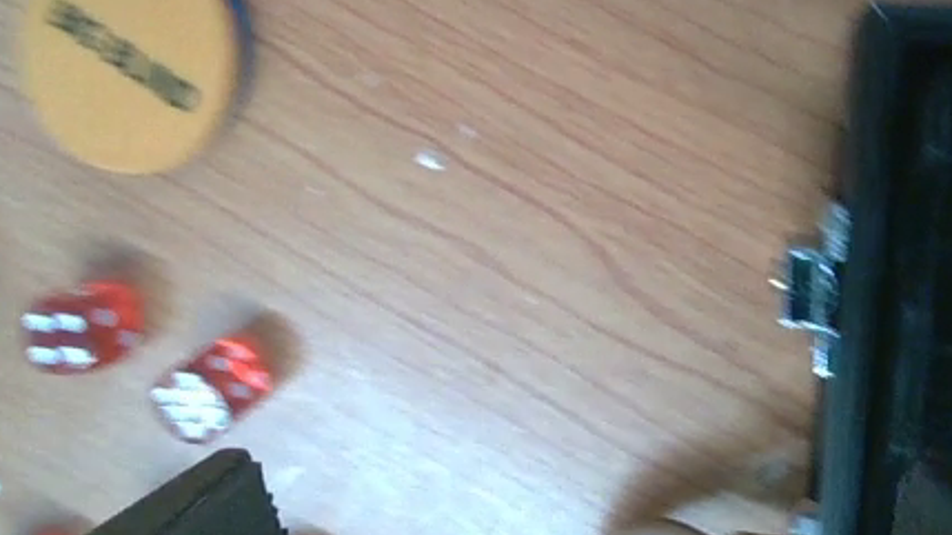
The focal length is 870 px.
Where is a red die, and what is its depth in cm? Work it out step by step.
Pixel: (85, 329)
Edge pixels: (72, 292), (97, 365)
Size in the image = √((97 − 72)² + (365 − 292)²) = 77 px
Real size ≈ 1.6 cm
Distance = focal length × real size ÷ size in the image = 870 × 1.6 ÷ 77 = 18.1 cm
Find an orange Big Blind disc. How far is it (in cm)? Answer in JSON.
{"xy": [129, 41], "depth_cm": 17.4}
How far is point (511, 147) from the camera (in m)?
0.17
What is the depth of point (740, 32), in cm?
16.2
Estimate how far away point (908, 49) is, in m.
0.13
